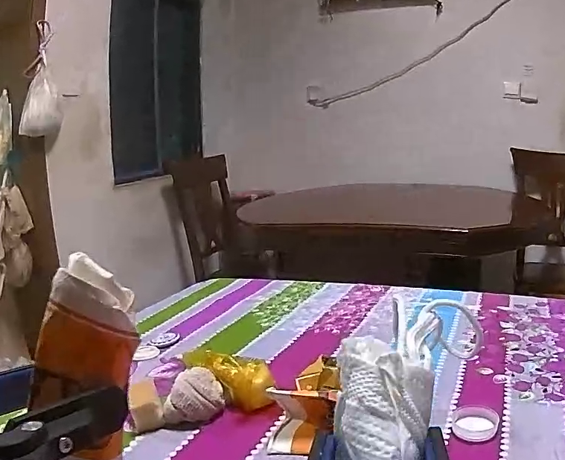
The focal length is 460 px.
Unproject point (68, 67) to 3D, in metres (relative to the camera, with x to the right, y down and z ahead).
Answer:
(-0.825, -0.640, 1.526)

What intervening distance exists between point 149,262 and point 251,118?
3.425 ft

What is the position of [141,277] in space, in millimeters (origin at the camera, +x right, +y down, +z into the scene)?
(-631, 187, 1972)

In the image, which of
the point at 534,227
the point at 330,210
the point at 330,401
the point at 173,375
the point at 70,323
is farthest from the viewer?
the point at 330,210

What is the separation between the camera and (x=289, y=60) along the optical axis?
8.021ft

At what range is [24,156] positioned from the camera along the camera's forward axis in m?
1.443

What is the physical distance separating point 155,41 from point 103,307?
2.300m

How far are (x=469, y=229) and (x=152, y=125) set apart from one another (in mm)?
1629

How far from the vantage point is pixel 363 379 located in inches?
4.28

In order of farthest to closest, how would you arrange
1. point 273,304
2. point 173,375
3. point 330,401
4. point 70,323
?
point 273,304 > point 173,375 > point 330,401 > point 70,323

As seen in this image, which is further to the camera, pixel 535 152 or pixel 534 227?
pixel 535 152

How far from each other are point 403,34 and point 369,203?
1.121 meters

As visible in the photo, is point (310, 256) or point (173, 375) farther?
point (310, 256)

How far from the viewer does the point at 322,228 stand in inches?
50.08

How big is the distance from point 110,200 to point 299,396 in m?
1.642

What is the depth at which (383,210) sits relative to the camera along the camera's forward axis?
1.419 metres

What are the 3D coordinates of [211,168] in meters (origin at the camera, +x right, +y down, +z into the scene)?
(-0.352, -0.306, 2.236)

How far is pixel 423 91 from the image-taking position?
7.132ft

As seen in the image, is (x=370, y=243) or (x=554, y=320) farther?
(x=370, y=243)

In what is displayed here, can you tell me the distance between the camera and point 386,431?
9.9cm

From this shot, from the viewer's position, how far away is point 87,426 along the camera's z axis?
5.17 inches

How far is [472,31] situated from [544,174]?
81.1cm

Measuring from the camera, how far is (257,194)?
2479 mm
